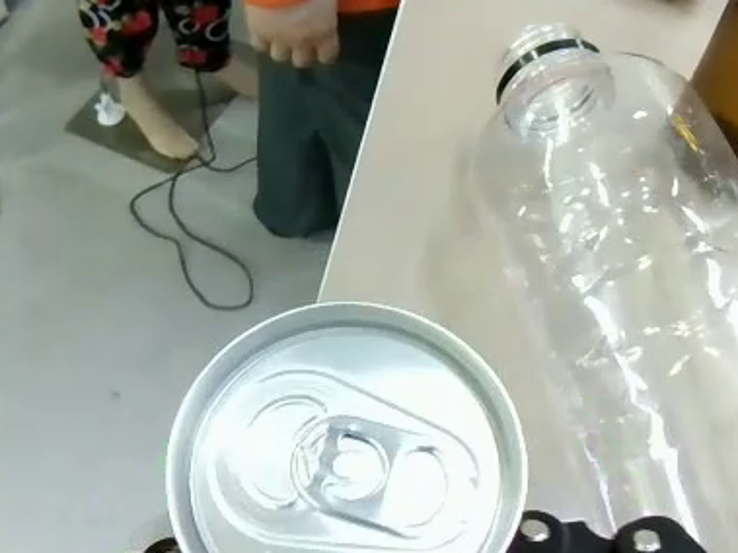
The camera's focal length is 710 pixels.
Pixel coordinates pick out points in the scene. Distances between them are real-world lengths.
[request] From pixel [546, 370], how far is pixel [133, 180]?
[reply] About 123 centimeters.
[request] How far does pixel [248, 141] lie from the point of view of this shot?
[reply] About 139 centimeters.
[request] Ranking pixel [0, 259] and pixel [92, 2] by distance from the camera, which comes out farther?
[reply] Pixel [0, 259].
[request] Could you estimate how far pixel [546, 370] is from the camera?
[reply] About 22 centimeters.
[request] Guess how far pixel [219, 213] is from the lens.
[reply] About 130 centimeters.
